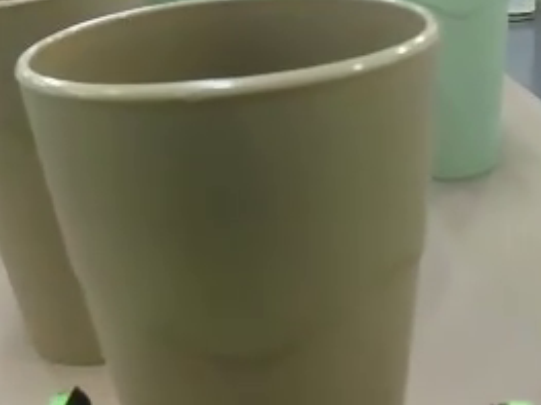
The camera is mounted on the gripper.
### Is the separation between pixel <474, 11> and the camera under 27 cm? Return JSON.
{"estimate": false}

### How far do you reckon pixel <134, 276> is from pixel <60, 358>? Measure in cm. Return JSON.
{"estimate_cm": 19.8}

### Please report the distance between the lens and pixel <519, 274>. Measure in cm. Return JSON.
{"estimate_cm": 35.4}

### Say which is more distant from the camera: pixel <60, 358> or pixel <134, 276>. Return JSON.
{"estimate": "pixel <60, 358>"}

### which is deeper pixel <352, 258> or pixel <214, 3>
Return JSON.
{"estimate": "pixel <214, 3>"}

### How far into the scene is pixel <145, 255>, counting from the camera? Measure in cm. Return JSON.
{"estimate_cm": 13.0}

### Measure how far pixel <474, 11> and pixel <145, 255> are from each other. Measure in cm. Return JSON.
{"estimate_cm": 32.8}

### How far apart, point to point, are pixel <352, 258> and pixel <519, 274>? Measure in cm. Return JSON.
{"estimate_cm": 24.8}

